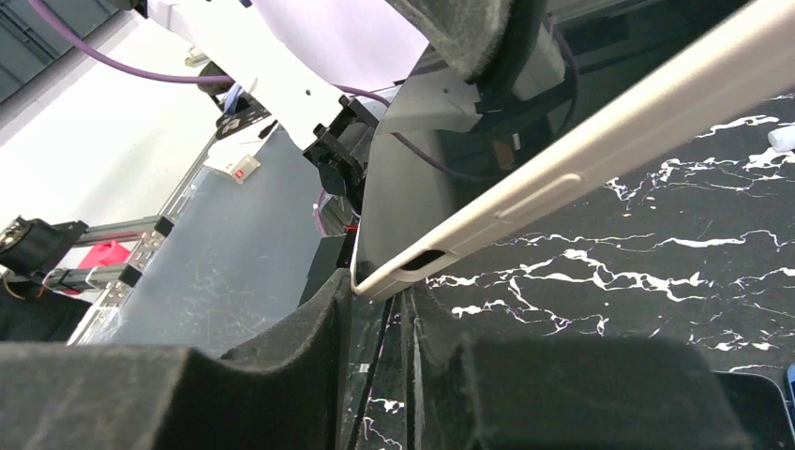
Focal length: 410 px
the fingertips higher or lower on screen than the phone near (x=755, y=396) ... Higher.
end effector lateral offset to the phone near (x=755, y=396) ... 24.2 centimeters right.
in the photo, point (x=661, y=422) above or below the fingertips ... Below.
